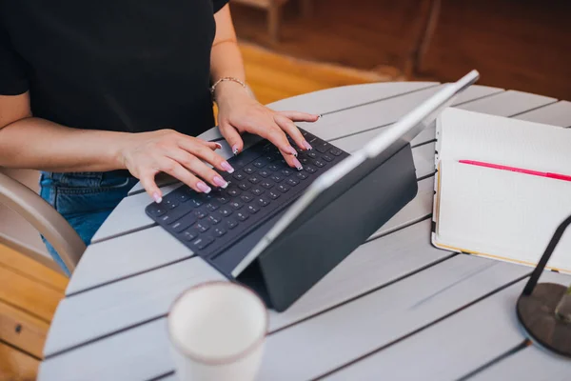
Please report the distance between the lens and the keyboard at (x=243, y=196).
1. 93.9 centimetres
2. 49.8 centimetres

1. 93.9 centimetres

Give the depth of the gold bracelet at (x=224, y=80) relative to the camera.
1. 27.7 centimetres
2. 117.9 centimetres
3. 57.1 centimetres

2. 117.9 centimetres

